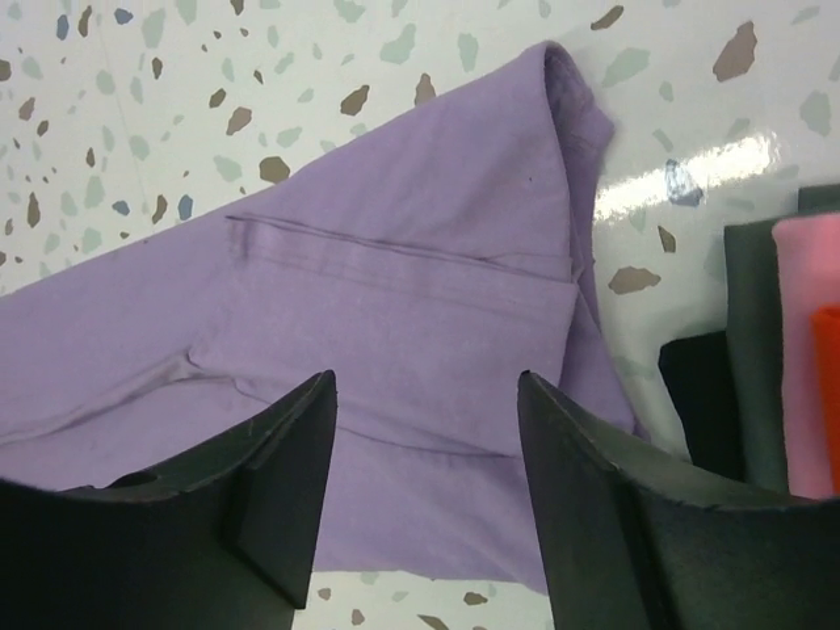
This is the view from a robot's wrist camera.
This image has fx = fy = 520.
Tell me if the tool tip is pointed at the purple cloth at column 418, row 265 with no more than 0.026 m of miss. Format: JSON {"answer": false}
How much do the fingers need to go left or right to get in line with the dark garment at column 696, row 370? Use meters. Format: JSON Use signs: + is left. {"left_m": -0.102}
How far must the jaws travel forward to reach the level of the dark garment at column 696, row 370? Use meters. Format: JSON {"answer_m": 0.028}
How far is the purple cloth from where the picture was taken? Use meters. Format: JSON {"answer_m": 0.265}
